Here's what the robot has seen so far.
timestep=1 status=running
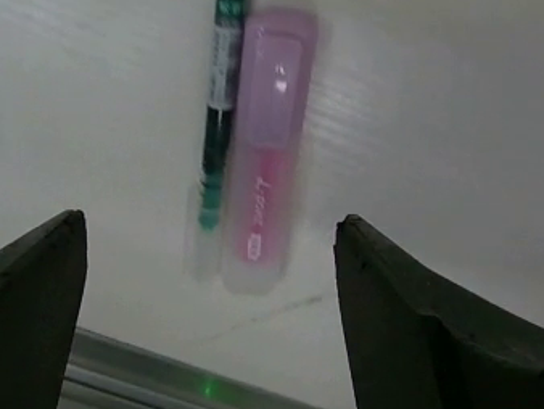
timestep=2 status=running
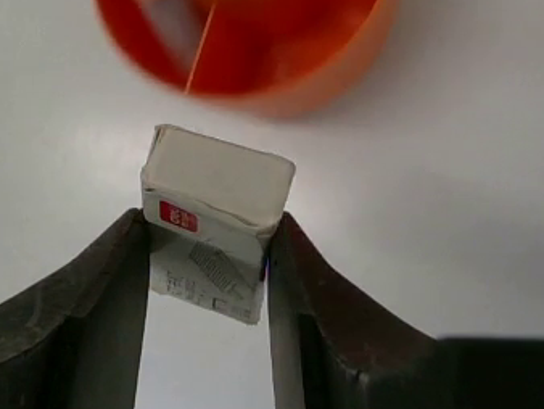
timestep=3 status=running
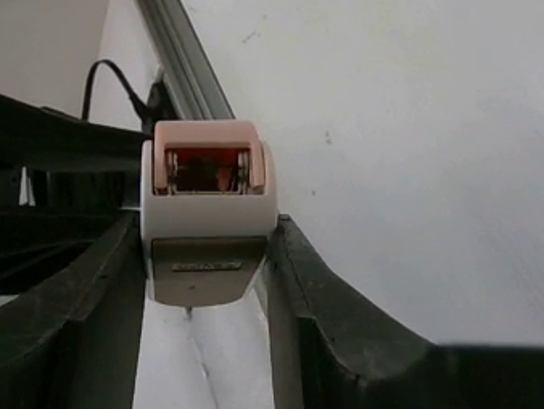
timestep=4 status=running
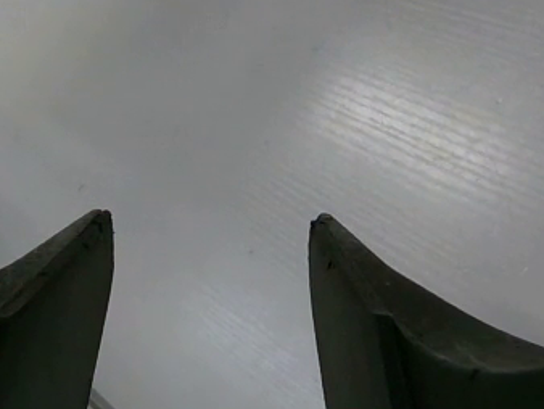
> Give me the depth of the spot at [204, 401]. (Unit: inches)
14.7 inches.
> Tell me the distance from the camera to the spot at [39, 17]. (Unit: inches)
18.5 inches.
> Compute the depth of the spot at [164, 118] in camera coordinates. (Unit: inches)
15.7 inches.
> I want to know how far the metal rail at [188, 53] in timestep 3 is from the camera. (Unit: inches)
23.1 inches.
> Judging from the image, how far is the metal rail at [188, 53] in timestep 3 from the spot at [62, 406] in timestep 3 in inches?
22.1 inches.
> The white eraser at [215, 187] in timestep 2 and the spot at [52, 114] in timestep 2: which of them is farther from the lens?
The spot at [52, 114] in timestep 2.
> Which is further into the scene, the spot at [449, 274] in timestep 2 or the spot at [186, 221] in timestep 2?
The spot at [449, 274] in timestep 2.
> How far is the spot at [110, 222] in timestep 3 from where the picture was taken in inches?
6.9 inches.
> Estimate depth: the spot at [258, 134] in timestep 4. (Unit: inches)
14.3 inches.
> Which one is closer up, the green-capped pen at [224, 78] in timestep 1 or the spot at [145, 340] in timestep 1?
The green-capped pen at [224, 78] in timestep 1.
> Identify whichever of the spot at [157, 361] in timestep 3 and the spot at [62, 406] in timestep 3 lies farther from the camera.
The spot at [157, 361] in timestep 3.
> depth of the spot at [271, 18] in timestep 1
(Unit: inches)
7.9 inches.
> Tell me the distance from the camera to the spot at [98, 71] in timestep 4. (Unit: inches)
17.0 inches.
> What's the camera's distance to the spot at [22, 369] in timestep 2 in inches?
2.5 inches.
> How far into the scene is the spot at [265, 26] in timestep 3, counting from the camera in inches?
17.9 inches.
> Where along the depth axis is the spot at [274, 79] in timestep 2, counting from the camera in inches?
13.8 inches.
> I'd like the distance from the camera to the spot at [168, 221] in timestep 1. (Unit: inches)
10.2 inches.
